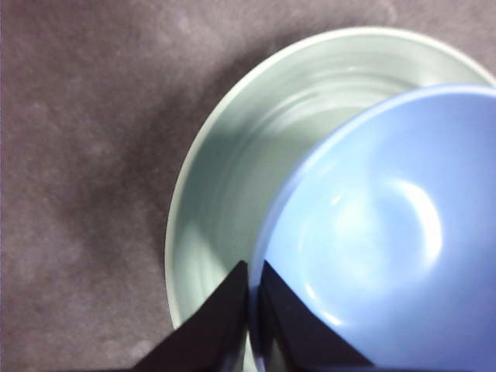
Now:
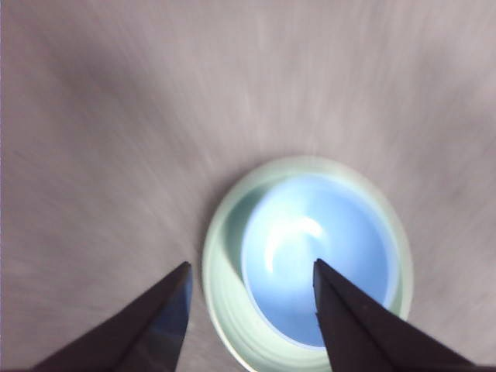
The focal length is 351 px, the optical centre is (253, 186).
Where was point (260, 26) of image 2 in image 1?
out of view
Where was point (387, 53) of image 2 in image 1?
out of view
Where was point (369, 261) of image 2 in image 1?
out of view
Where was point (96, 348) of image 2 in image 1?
on the gripper
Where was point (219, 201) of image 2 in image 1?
[207, 107]
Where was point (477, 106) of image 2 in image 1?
out of view
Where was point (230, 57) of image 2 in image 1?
out of view
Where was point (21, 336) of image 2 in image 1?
out of view
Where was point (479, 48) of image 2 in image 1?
out of view
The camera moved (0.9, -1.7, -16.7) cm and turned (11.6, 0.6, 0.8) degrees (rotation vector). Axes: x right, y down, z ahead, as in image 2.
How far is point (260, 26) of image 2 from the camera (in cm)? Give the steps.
In image 1: out of view, so can't triangulate
Estimated depth ≈ 38.5 cm
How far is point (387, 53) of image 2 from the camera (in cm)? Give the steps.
In image 1: out of view, so can't triangulate
Estimated depth ≈ 42.3 cm
